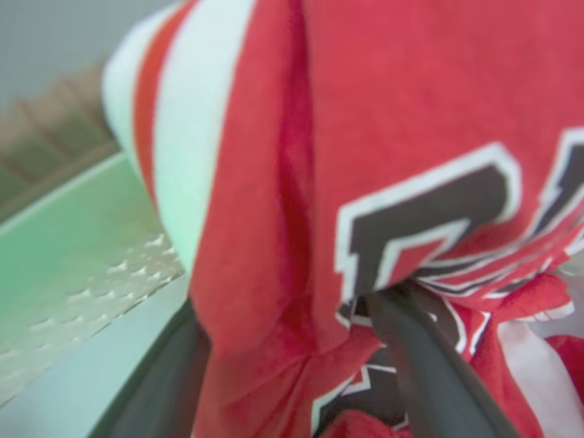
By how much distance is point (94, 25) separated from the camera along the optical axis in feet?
0.665

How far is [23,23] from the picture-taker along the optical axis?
0.193 m

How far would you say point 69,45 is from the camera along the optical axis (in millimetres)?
197

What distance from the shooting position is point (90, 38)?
0.200m

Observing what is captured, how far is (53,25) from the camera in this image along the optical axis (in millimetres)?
197

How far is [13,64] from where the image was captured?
187 mm

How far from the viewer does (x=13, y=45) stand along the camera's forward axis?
0.189 meters
